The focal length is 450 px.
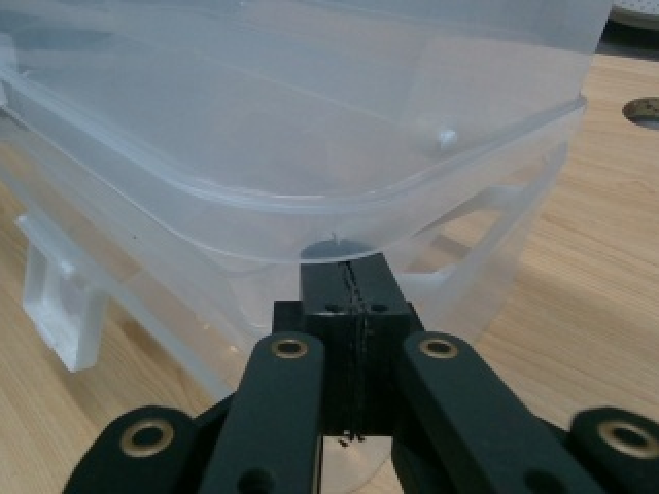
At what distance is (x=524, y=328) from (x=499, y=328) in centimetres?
1.3

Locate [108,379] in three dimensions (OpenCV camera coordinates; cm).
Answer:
(-13.1, 7.9, 25.5)

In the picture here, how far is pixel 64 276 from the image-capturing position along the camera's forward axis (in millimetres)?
187

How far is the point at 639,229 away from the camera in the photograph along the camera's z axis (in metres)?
0.29

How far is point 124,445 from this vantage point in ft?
0.17

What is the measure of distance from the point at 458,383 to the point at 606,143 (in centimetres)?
36.3

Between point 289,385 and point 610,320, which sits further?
point 610,320

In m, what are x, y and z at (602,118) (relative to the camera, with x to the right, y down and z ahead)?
(0.221, -0.105, 0.377)

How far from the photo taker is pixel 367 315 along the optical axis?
0.08 meters

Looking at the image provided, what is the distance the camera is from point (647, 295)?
10.20 inches

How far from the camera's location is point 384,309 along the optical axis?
0.275 ft

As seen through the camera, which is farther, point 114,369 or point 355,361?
point 114,369

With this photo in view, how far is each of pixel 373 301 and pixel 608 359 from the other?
206 millimetres

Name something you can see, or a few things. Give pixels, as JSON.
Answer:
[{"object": "clear box", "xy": [256, 155]}]

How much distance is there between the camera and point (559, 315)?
10.06 inches

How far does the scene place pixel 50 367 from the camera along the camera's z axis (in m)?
0.27

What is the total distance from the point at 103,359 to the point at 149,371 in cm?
3.4

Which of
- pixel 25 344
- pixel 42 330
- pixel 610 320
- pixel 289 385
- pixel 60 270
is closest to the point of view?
pixel 289 385
